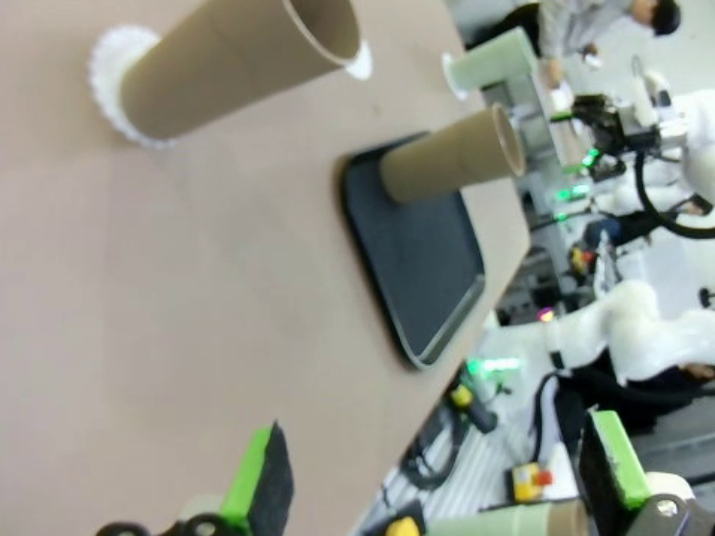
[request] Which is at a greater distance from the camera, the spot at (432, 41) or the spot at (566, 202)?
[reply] The spot at (566, 202).
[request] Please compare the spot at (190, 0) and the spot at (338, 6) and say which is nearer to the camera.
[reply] The spot at (338, 6).
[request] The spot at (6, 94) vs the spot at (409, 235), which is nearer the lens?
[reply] The spot at (6, 94).
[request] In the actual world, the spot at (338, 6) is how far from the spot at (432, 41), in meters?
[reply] 0.705 m.
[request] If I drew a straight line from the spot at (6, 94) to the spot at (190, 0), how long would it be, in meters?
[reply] 0.216 m.
